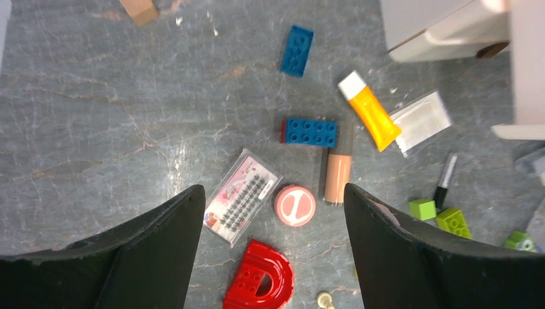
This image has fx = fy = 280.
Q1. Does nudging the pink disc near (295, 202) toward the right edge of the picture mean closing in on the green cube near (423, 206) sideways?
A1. Yes

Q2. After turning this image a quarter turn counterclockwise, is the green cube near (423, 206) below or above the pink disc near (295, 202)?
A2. Above

